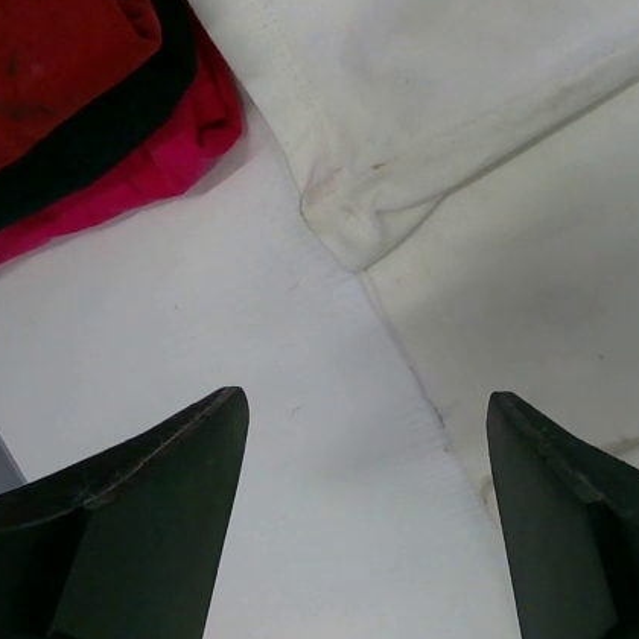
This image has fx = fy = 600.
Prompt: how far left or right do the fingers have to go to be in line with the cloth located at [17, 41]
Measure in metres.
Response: left: 0.092

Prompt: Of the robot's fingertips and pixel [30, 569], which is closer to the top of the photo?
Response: the robot's fingertips

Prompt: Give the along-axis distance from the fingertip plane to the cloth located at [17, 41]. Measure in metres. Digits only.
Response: 0.075

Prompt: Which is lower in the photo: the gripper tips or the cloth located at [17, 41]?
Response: the gripper tips

